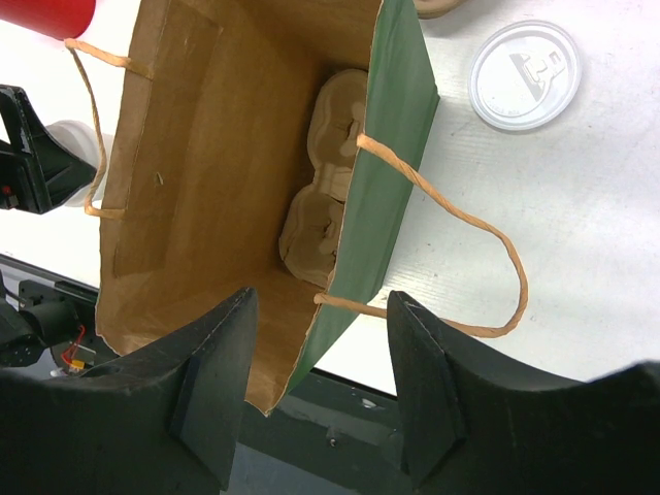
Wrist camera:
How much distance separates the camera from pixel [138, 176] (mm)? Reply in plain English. The estimated depth of pixel [138, 176] from the camera is 217 millimetres.
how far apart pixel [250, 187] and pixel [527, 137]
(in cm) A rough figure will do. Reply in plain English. The 3D distance between pixel [250, 187] and pixel [527, 137] comes to 26 centimetres.
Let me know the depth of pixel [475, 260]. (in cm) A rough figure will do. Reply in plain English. Relative to the camera, pixel [475, 260] sits at a depth of 41 centimetres.
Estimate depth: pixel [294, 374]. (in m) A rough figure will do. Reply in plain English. From the lens, pixel [294, 374] is about 0.19 metres away.
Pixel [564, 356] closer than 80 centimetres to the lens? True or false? true
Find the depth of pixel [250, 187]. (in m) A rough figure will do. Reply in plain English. In camera coordinates, pixel [250, 187] has a depth of 0.33 metres.
